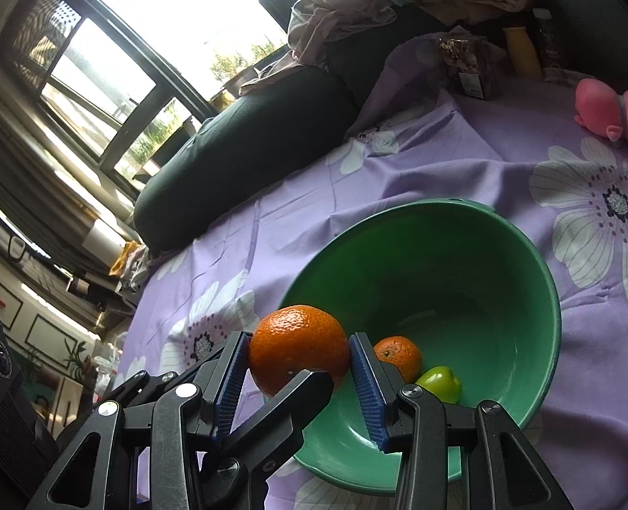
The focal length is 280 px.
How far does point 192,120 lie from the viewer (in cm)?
116.3

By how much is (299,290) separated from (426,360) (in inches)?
4.72

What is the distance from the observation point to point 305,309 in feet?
0.37

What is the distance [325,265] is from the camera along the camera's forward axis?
237 mm

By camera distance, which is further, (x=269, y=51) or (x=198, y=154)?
(x=269, y=51)

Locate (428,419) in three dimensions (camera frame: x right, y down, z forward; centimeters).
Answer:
(3.2, 4.4, 6.1)

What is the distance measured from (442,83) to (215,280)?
0.57 metres

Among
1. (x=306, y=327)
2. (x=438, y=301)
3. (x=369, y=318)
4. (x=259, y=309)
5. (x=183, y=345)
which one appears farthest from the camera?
(x=183, y=345)

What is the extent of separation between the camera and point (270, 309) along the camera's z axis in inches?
12.49

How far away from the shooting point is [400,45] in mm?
399

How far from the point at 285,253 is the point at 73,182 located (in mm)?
1342

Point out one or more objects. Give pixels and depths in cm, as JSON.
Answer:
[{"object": "large orange", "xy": [298, 349], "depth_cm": 10.0}, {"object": "green fruit", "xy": [440, 383], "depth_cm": 15.2}]

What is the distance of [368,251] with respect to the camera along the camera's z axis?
0.24m

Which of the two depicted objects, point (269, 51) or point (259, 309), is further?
point (269, 51)

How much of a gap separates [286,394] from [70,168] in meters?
1.60

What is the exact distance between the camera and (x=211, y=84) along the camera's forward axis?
107.6cm

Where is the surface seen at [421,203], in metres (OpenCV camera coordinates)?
(0.082, -0.040, 0.200)

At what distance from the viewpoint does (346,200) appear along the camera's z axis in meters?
0.39
